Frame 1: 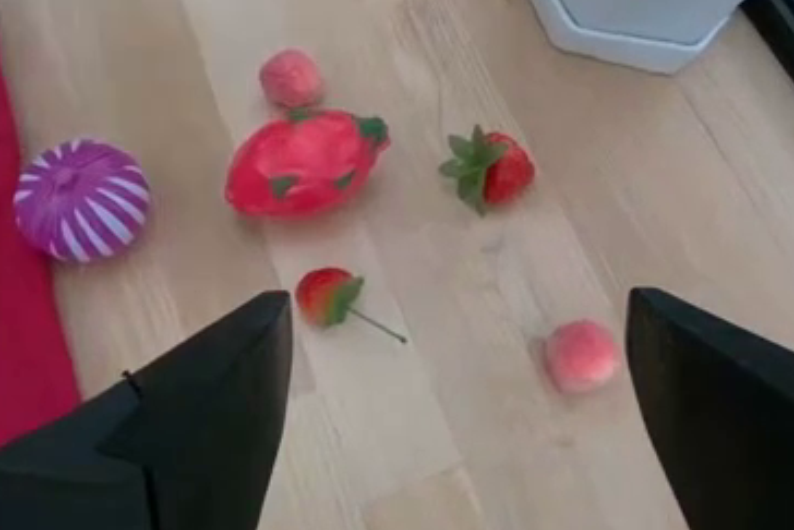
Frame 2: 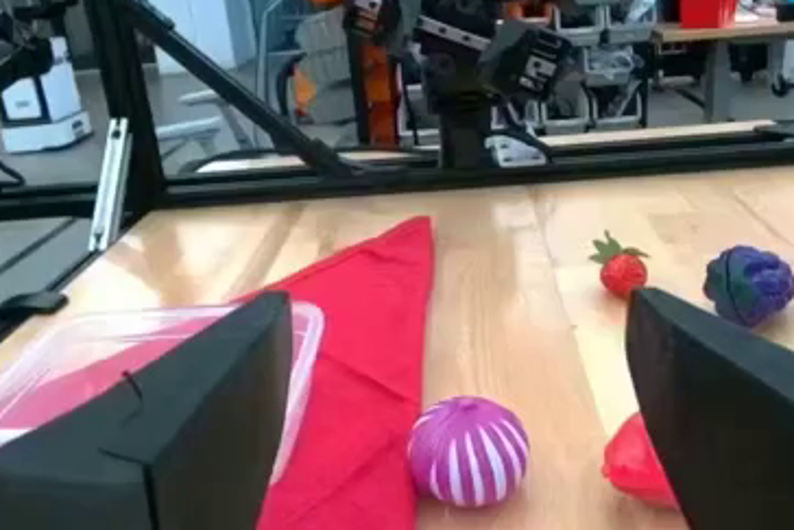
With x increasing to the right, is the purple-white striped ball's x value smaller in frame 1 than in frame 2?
yes
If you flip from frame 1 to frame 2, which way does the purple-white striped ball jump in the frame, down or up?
down
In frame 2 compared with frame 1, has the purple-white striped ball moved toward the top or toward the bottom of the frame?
toward the bottom
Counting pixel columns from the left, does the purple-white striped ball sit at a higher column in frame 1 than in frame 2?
no
